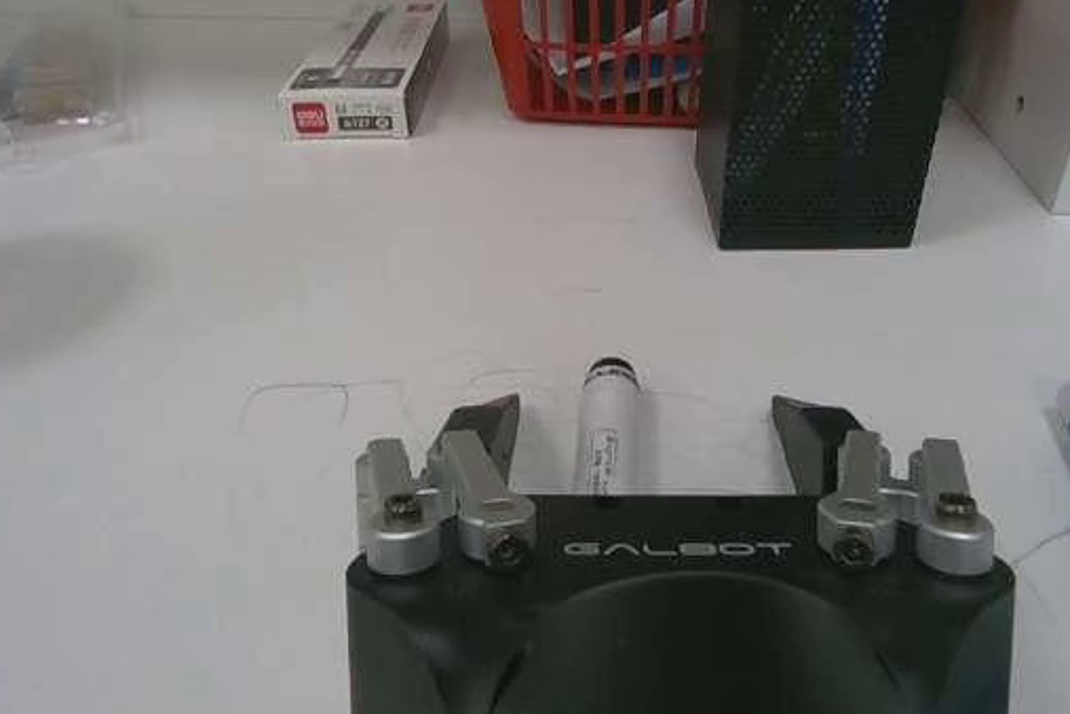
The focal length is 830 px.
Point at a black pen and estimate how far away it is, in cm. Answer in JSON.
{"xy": [613, 431], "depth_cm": 20.7}
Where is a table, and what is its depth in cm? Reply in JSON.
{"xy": [197, 355], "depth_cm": 24.9}
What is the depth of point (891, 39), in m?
0.262
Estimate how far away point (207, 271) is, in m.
0.289
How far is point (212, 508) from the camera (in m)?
0.201
